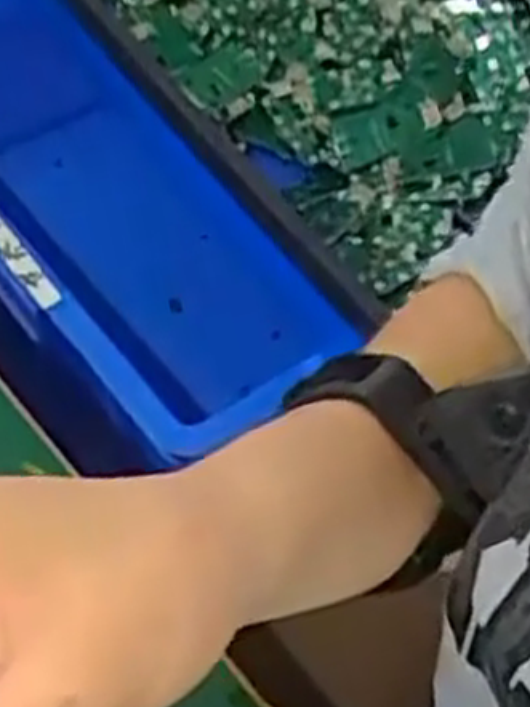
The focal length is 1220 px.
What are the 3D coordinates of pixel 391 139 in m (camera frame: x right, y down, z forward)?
(0.075, -0.126, 0.723)

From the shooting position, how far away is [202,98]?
742 millimetres

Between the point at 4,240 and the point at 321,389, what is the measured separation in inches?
15.61

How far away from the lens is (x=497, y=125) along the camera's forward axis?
0.715m

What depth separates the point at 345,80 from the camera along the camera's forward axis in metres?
0.765

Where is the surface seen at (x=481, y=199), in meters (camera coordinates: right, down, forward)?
(0.120, -0.086, 0.677)

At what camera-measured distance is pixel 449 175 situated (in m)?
0.695

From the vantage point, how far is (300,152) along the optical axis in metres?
0.747

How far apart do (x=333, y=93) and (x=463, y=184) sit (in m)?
0.120

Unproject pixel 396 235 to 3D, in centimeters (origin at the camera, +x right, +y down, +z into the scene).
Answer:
(7.2, -6.4, 66.9)

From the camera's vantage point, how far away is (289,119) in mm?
751

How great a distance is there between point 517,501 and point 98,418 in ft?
1.529

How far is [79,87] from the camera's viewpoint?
93.5 centimetres

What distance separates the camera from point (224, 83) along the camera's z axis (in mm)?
763

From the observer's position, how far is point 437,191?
27.05 inches
